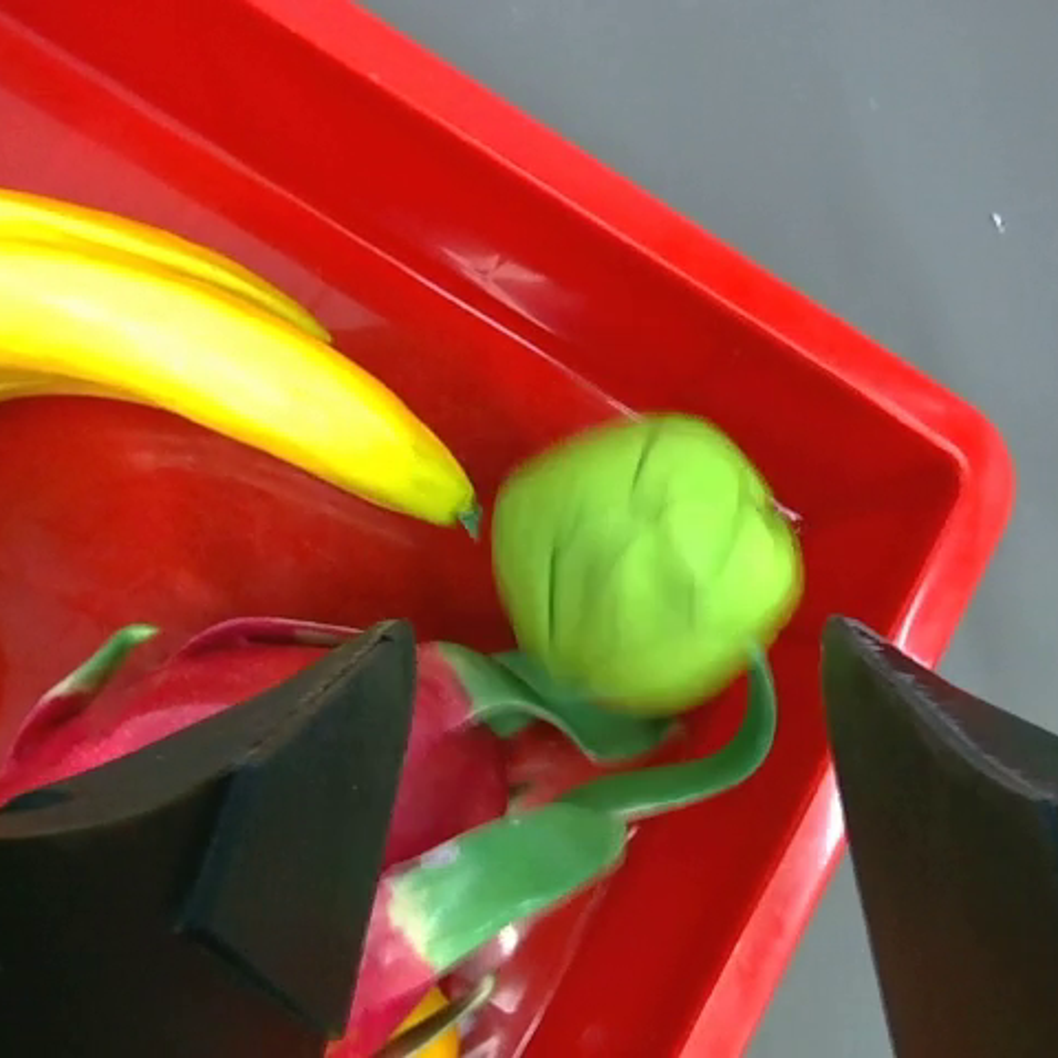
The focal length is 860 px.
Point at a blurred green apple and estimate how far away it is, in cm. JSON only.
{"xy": [642, 563], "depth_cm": 18.8}
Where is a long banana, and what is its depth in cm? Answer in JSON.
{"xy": [157, 329], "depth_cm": 17.1}
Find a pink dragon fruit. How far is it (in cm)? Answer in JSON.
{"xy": [457, 776], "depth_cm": 16.7}
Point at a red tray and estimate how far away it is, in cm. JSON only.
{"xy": [774, 329], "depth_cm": 18.8}
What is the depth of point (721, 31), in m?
0.281
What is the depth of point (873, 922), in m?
0.118
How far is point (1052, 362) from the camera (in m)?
0.289
